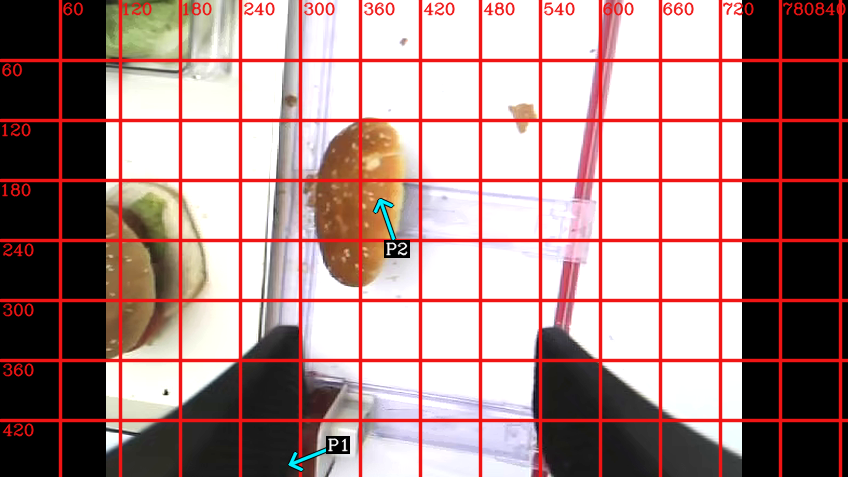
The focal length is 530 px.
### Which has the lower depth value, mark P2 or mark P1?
mark P1

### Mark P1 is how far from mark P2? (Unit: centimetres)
15.1

